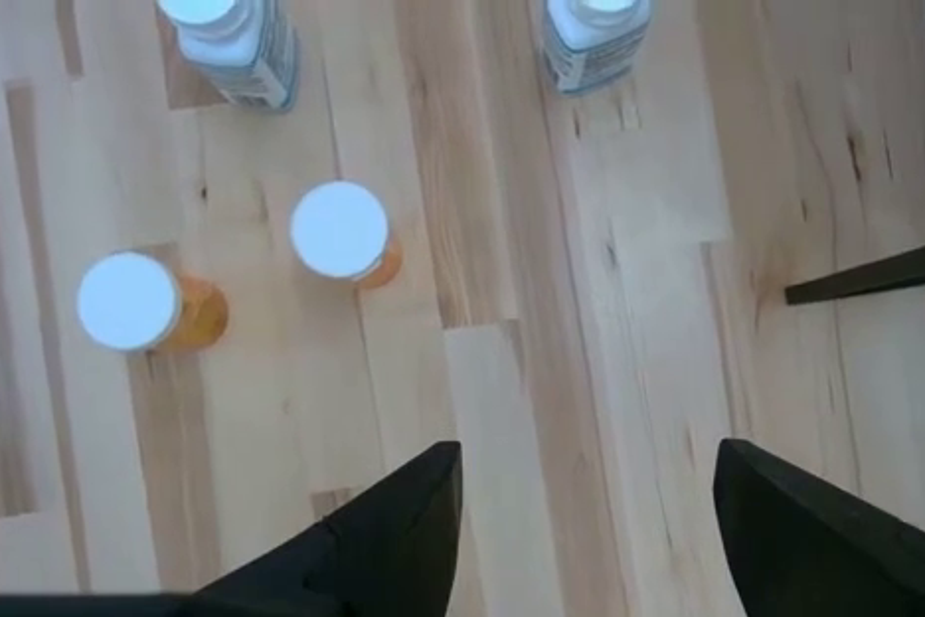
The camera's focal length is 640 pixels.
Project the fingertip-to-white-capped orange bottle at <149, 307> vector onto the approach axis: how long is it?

around 18.7 centimeters

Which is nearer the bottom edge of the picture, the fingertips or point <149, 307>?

the fingertips

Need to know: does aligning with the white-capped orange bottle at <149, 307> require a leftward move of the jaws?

yep

